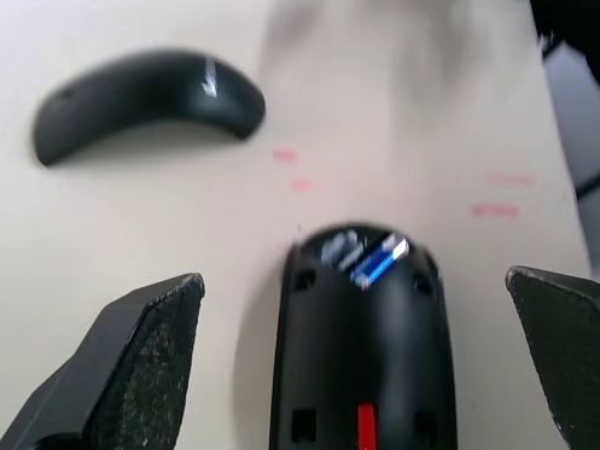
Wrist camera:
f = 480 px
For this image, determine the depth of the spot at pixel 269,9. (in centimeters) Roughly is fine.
32 cm
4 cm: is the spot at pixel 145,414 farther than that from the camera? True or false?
true
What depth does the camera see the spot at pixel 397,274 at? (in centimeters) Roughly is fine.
17 cm
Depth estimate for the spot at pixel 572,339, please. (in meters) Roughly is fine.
0.08 m
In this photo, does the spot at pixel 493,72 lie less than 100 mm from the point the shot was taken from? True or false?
false
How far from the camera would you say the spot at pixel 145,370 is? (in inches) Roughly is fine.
3 in
